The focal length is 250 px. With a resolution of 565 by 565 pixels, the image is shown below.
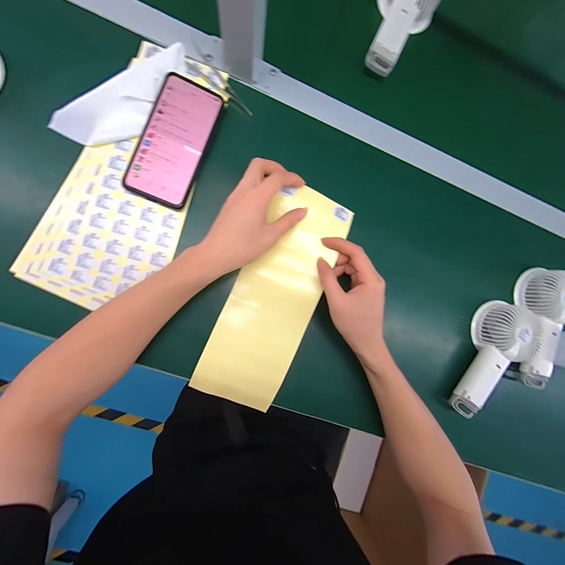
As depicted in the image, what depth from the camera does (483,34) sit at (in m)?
0.76

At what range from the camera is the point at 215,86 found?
328 mm

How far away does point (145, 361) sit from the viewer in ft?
0.98

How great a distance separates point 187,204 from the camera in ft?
1.05

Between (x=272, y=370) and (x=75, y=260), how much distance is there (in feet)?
0.91

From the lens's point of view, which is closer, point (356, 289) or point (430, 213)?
point (356, 289)

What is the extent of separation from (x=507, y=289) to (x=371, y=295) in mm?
297

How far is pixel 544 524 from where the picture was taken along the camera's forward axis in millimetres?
1697

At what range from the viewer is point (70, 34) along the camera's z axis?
15.51 inches

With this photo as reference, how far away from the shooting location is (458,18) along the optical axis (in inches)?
30.81

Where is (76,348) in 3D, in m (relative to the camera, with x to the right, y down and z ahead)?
(-0.220, 0.071, 0.262)

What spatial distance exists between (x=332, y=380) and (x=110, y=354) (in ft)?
0.94

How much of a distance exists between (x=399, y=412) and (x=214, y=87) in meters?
0.48

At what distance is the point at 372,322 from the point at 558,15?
93.5 cm

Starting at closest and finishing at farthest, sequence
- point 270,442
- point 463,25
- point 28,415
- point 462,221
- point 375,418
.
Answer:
point 28,415
point 375,418
point 270,442
point 462,221
point 463,25

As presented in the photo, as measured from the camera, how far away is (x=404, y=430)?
30.5cm

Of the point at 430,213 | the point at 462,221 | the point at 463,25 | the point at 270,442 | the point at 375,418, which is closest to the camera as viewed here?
the point at 375,418

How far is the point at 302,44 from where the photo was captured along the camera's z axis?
66.7 centimetres

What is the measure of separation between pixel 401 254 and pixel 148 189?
553mm

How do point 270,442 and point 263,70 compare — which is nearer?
point 263,70

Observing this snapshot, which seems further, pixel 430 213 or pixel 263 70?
pixel 430 213

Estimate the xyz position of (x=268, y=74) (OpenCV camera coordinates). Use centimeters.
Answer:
(-2.0, -28.9, 34.0)

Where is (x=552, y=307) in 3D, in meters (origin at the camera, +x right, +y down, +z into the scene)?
(0.398, 0.037, 0.361)
